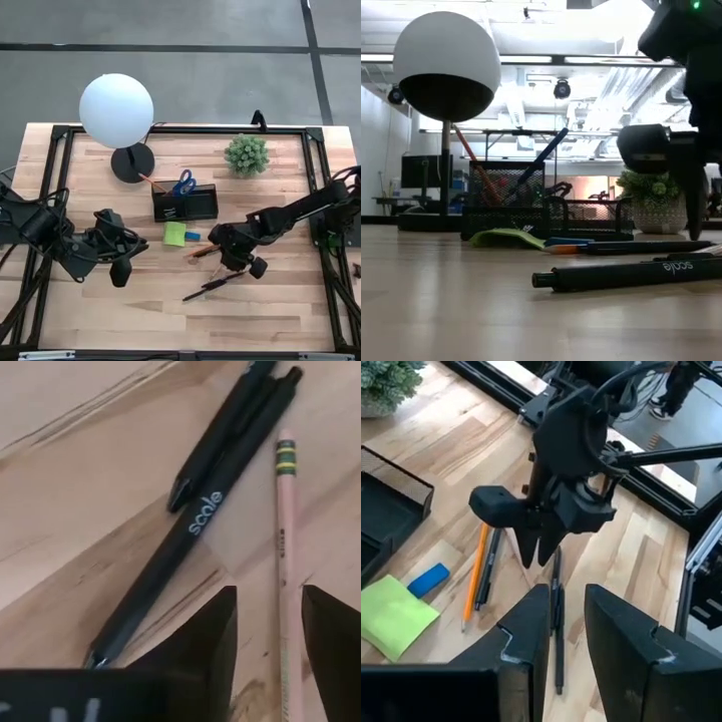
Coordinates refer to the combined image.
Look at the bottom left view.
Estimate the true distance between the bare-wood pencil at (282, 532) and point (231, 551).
2.1 cm.
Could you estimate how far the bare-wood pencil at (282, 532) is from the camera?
12.2 cm.
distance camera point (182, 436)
13.4 cm.
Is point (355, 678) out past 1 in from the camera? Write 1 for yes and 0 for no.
1
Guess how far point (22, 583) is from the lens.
12.7 cm.
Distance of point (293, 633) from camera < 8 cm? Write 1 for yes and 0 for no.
0
